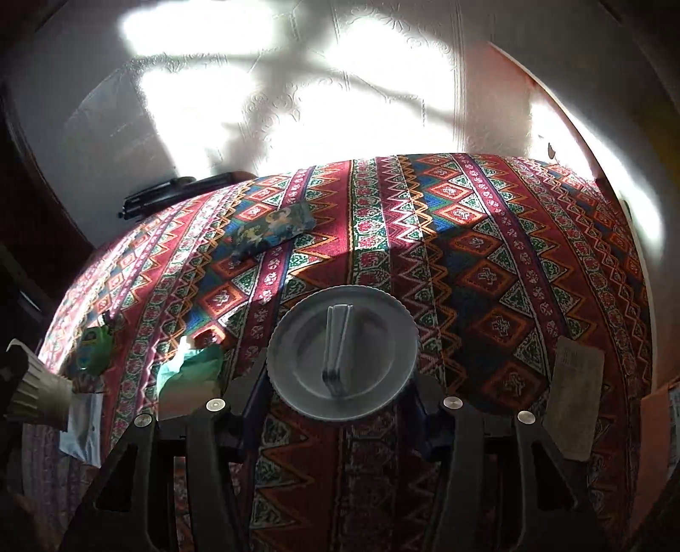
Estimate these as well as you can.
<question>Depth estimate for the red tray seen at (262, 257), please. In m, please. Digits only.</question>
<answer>Not found</answer>
<question>Give the pixel coordinates of a patterned pouch.</question>
<answer>(272, 229)</answer>
<question>Find the grey round lid. Give the pixel, then the depth in m.</question>
<answer>(306, 353), 0.093 meters</answer>
<question>Give me the direct distance from the green-and-white plastic bag seen at (191, 365) to the surface at (169, 411). In m, please. Digits only.</question>
<answer>0.040</answer>
<question>Point to the red patterned cloth.</question>
<answer>(489, 263)</answer>
